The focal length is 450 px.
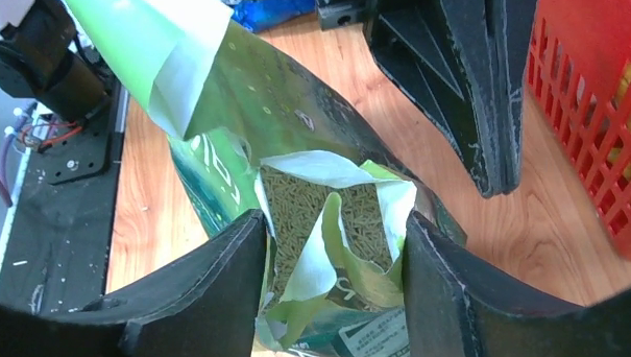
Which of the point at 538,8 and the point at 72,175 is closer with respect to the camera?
the point at 538,8

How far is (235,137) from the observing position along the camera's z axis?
13.9 centimetres

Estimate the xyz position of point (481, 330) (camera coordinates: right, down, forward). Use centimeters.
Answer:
(2.3, 2.1, 6.2)

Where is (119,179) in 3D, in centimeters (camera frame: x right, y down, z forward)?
(-20.3, 0.0, 47.0)

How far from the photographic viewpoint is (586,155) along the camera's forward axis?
288 millimetres

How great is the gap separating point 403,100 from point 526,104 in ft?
0.350

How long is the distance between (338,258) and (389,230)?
0.017 meters

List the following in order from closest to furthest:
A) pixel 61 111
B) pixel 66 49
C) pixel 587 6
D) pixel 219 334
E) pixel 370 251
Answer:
1. pixel 219 334
2. pixel 370 251
3. pixel 587 6
4. pixel 66 49
5. pixel 61 111

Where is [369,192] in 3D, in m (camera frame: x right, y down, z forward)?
(0.017, 0.004, 0.137)

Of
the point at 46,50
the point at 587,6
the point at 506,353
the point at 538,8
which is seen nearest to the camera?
the point at 506,353

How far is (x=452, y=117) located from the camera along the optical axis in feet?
0.560

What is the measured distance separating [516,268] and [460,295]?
275 mm

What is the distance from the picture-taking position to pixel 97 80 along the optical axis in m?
0.503

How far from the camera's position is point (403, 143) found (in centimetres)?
39.4

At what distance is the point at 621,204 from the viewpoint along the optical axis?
258 mm

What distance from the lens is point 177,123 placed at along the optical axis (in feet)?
0.423

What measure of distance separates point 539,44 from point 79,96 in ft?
1.464

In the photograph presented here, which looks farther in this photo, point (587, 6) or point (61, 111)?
point (61, 111)

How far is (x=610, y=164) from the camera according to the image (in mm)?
263

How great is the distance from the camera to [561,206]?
0.330 metres

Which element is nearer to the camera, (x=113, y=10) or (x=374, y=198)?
(x=113, y=10)

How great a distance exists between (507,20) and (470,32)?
0.012 metres

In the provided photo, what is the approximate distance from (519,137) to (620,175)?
145 mm
